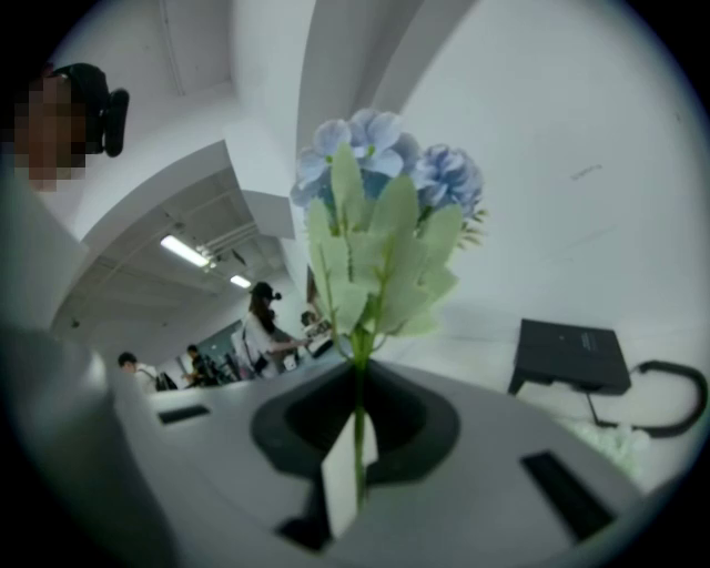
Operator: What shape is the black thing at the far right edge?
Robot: A curved, hook-like loop
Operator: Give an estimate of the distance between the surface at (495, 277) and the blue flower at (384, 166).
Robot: Around 13.0 in
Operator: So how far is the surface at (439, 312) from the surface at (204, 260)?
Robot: Around 146.3 in
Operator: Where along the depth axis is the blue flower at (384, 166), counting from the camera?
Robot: Around 3.6 in
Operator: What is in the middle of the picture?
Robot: It is a flower stem with blue blooms and pale green leaves.
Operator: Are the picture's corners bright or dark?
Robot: The corners are dark, outside the round fisheye view.
